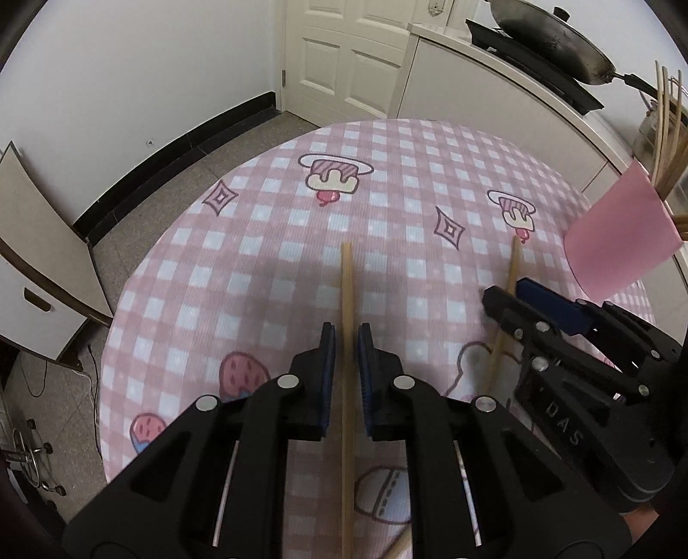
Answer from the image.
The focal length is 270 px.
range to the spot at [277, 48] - 106 centimeters
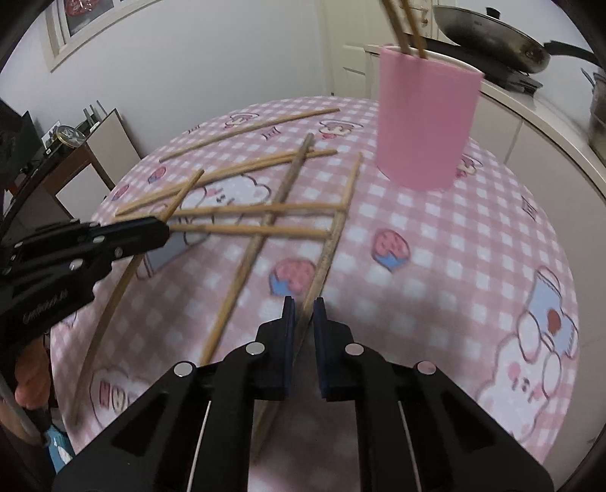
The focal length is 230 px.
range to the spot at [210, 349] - 12 centimeters
